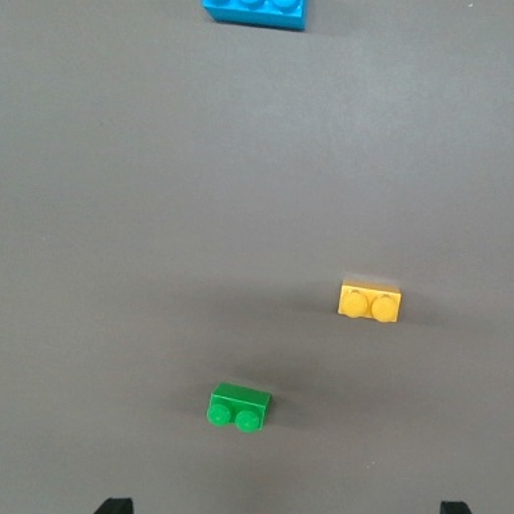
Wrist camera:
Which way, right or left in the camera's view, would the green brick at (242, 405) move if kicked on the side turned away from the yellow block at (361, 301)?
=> Right.
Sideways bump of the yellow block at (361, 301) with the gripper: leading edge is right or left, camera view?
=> Right.
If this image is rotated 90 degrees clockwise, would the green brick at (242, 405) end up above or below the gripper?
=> Above.
